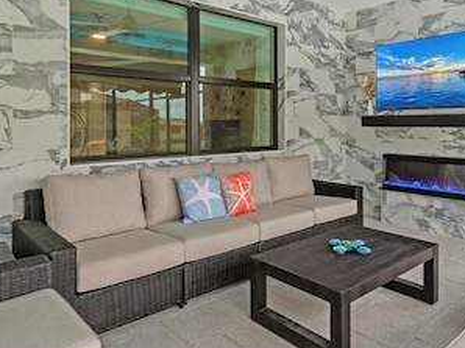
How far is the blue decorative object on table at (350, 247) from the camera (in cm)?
267.0
